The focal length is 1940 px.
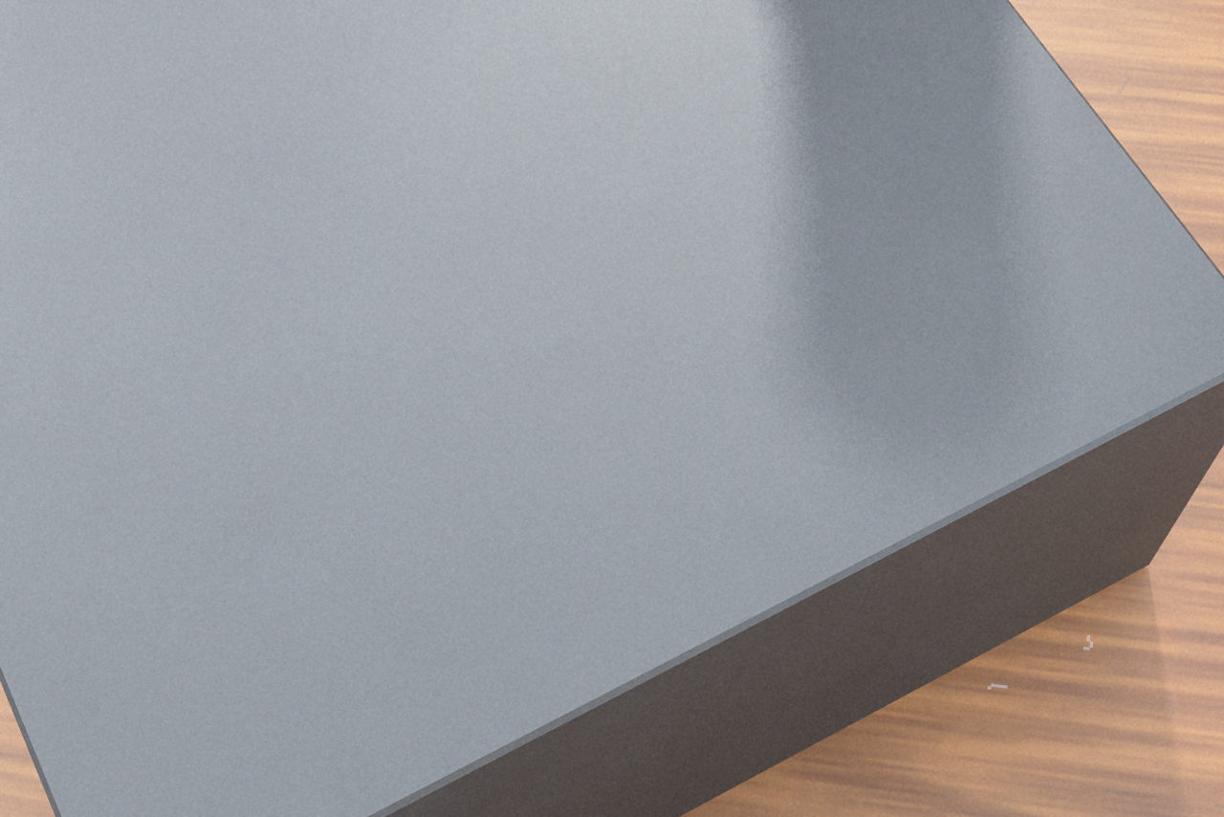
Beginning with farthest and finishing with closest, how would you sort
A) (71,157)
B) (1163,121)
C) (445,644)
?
(1163,121) → (71,157) → (445,644)

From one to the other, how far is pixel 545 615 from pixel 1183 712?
0.130m

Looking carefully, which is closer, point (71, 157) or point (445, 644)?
point (445, 644)

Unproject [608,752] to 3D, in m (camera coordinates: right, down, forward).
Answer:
(0.000, 0.047, 0.262)

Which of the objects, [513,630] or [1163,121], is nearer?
[513,630]

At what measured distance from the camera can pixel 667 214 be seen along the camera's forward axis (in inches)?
10.73

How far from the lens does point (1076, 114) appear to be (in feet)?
0.914

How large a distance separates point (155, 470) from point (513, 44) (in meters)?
0.082

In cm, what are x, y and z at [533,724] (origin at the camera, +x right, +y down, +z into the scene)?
(-1.0, 3.9, 24.0)

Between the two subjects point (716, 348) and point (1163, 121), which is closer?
point (716, 348)

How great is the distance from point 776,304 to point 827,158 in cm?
2.5

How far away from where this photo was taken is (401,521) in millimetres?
253

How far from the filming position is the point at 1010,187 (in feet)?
0.897

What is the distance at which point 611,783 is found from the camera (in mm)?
276

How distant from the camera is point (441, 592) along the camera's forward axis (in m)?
0.248

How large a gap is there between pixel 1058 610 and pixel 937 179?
0.296 feet

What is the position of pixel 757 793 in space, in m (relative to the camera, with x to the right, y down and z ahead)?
(0.024, 0.063, 0.318)

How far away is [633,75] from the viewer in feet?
0.929

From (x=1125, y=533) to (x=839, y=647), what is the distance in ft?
0.191

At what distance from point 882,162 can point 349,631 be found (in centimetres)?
10.0

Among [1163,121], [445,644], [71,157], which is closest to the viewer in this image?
[445,644]

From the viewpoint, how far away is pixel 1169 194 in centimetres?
36.6

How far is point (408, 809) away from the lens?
0.239 meters
